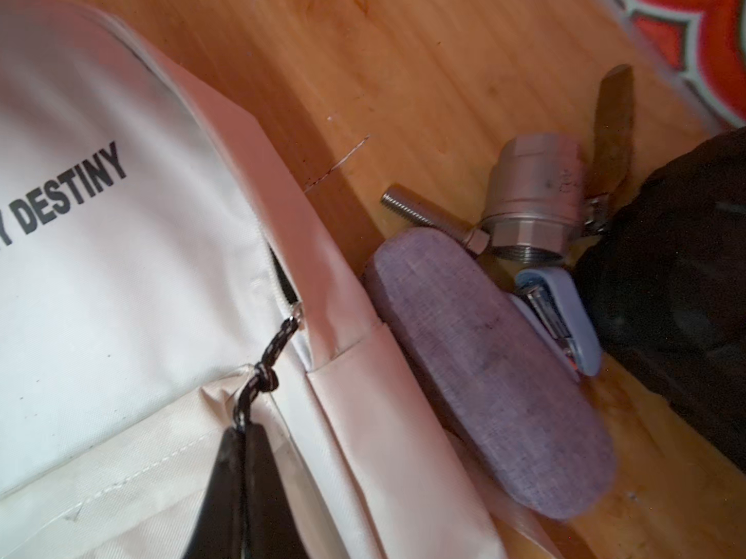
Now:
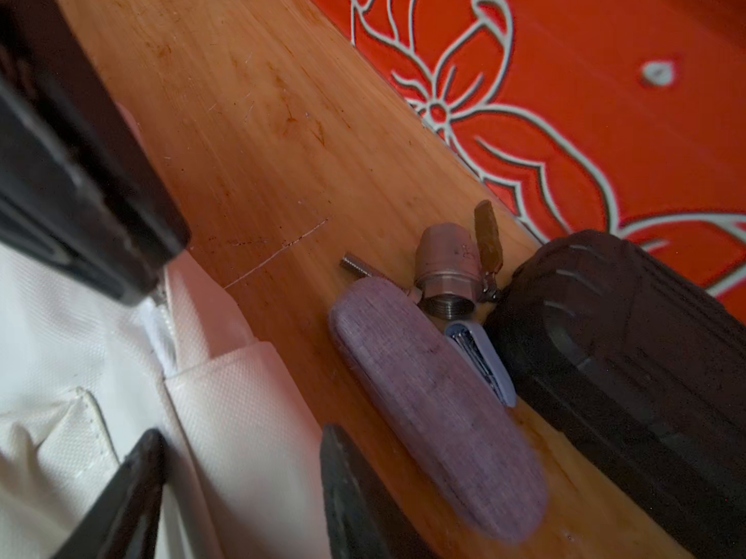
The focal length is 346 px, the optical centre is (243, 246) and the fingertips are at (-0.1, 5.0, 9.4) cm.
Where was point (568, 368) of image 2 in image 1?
[690, 351]
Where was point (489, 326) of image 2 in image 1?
[583, 269]
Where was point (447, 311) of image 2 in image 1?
[523, 257]
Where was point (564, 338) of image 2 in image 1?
[696, 318]
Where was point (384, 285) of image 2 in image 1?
[432, 240]
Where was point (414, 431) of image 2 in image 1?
[452, 414]
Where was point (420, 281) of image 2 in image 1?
[488, 222]
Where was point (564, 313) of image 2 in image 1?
[708, 280]
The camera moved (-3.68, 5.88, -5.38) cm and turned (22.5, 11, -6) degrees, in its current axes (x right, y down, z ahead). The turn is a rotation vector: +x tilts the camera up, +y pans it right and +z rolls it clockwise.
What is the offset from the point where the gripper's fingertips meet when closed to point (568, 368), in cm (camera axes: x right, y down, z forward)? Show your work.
Match in image 1: (690, 351)
Lens distortion: small
With the camera's turn undone = (690, 351) rotated by (-22.5, -11, 6) degrees = (601, 532)
Shift in y = 532 - 368 = 164 px
Pixels from centre = 532 - 246 = 286 px
Depth = (focal length * move down - pixels from centre * move ahead) / shift = (346 * 5.88 - 286 * (-5.38)) / 164 = (2034.48 - (-1538.68)) / 164 = 3573.16 / 164 = 21.8 cm
Right of the camera ~ 20.6 cm
Down from the camera ~ 7.2 cm
From the fingertips = (right, down, depth) - fingertips = (20.6, 7.2, 21.8) - (-0.1, 5.0, 9.4) = (20.7, 2.2, 12.4) cm
Between the fingers? no
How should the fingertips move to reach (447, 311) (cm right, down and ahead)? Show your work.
Match in image 1: (523, 257)
Lens distortion: small
With the camera's turn undone = (523, 257) rotated by (-22.5, -11, 6) degrees = (439, 418)
Shift in y = 418 - 311 = 107 px
Pixels from centre = 418 - 246 = 172 px
Depth = (focal length * move down - pixels from centre * move ahead) / shift = (346 * 5.88 - 172 * (-5.38)) / 107 = (2034.48 - (-925.36)) / 107 = 2959.84 / 107 = 27.7 cm
Right of the camera ~ 16.4 cm
Down from the camera ~ 4.9 cm
From the fingertips = (right, down, depth) - fingertips = (16.4, 4.9, 27.7) - (-0.1, 5.0, 9.4) = (16.5, -0.1, 18.3) cm
Between the fingers? no
